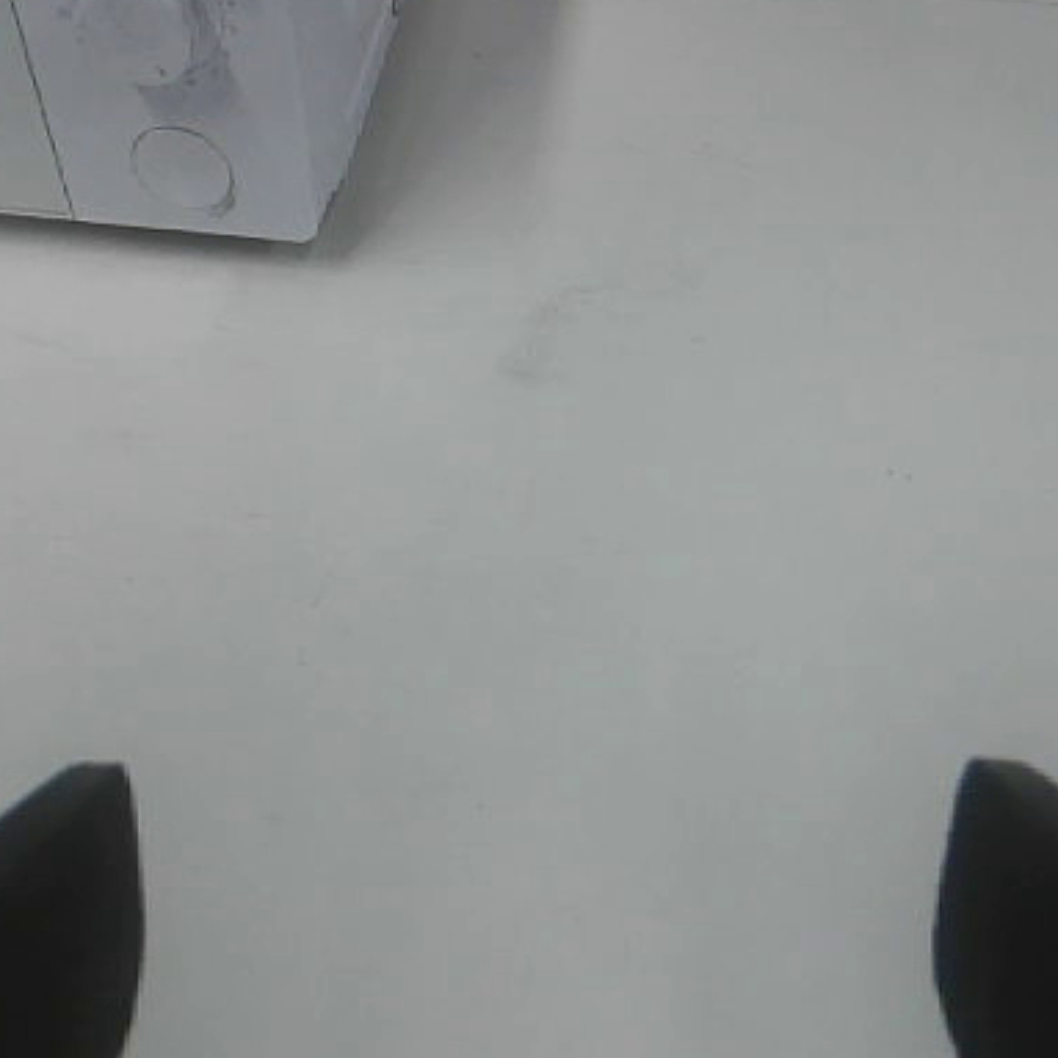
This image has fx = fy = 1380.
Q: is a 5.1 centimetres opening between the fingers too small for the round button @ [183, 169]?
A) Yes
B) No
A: B
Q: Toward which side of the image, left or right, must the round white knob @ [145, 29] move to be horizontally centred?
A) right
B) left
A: A
